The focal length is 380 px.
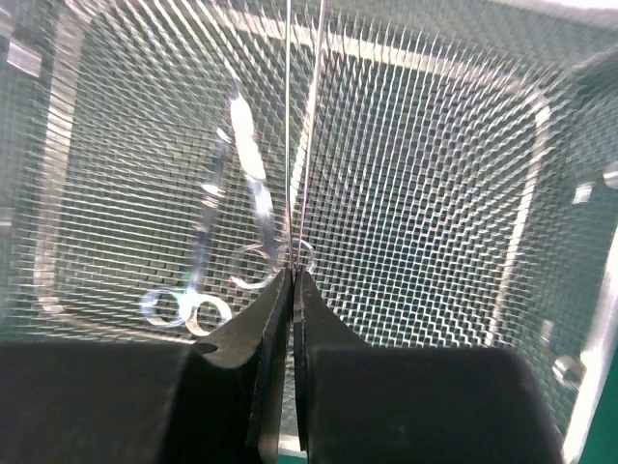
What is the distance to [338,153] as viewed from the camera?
0.251m

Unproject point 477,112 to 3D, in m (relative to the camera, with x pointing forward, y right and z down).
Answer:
(0.253, 0.113, -0.084)

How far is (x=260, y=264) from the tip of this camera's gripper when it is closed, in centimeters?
11.0

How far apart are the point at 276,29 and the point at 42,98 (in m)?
0.149

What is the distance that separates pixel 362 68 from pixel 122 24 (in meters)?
0.154

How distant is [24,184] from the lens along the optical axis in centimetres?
22.8

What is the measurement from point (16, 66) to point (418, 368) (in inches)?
10.47

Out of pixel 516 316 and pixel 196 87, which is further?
pixel 516 316

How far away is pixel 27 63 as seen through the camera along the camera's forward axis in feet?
0.696

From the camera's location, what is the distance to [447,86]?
0.820 feet

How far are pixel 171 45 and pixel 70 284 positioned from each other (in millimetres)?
169

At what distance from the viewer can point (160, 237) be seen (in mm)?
250

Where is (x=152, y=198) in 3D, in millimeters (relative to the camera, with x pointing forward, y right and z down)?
(247, -103, -26)

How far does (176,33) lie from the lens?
0.236m

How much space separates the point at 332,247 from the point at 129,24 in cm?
19.1

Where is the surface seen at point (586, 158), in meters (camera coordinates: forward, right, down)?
(0.232, 0.172, -0.049)

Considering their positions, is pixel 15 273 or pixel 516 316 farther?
pixel 516 316

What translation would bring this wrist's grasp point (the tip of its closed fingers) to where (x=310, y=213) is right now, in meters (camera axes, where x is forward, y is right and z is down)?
(0.105, 0.007, -0.033)

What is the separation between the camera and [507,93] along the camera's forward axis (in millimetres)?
252

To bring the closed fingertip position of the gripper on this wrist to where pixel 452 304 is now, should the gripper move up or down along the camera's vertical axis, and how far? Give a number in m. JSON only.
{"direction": "down", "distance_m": 0.031}

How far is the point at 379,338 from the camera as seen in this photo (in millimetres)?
269

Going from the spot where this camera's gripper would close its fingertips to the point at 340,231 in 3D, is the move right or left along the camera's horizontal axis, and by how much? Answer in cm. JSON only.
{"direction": "right", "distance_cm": 2.7}

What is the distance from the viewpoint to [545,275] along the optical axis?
0.812ft

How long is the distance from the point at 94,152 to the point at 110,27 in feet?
0.255
